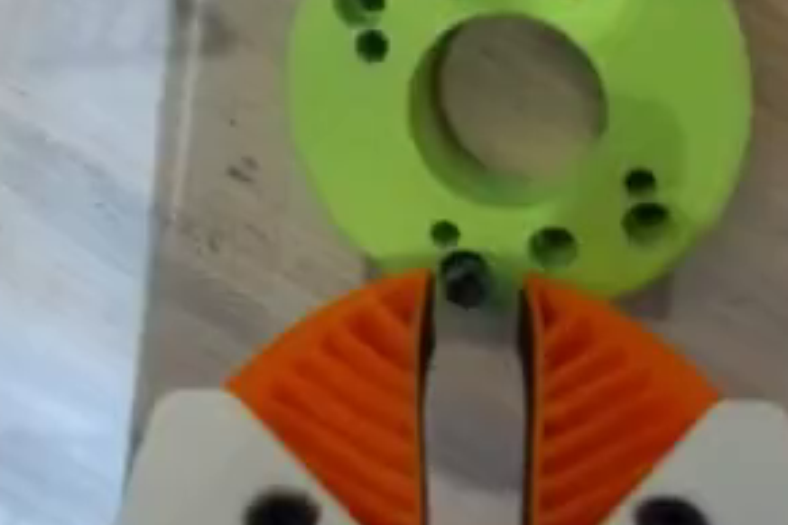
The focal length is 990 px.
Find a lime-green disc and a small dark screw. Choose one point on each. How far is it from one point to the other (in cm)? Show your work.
Lime-green disc: at (656, 41), depth ≈ 18.6 cm
Small dark screw: at (464, 277), depth ≈ 20.0 cm
Difference across the image ≈ 5.7 cm
Depth difference = 20.0 - 18.6 = 1.4 cm
Total distance = √(difference across the image² + depth difference²) = √(5.7² + 1.4²) = 5.9 cm
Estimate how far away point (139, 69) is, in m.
0.224
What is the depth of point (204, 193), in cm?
23.3
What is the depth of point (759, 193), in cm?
20.1
